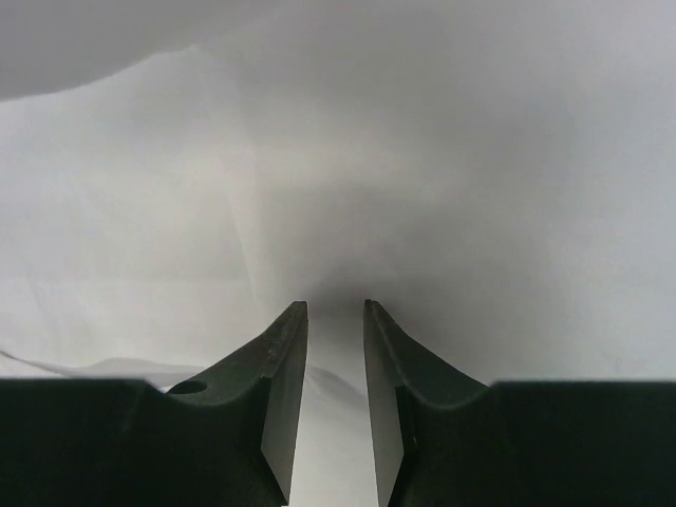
need distance the surface at (x=396, y=301) to the surface at (x=551, y=204)
[a] 1.6 inches
[b] 3.8 inches
[c] 2.4 inches
[c]
is the surface at (x=246, y=39) behind the surface at (x=396, y=301) depth-wise
[a] Yes
[b] No
[b]
depth of the surface at (x=551, y=204)
[a] 5.1 inches
[b] 2.4 inches
[a]
The surface at (x=64, y=244) or the surface at (x=295, y=121): which one is farther away from the camera?
[a] the surface at (x=64, y=244)
[b] the surface at (x=295, y=121)
[a]
If I'm looking through this camera, how far away is the surface at (x=425, y=293)?
[a] 6.0 inches
[b] 2.4 inches
[c] 1.5 inches
[d] 3.8 inches
[a]
Estimate depth: the surface at (x=50, y=42).
[a] 5.9 inches
[b] 2.8 inches
[c] 1.3 inches
[a]
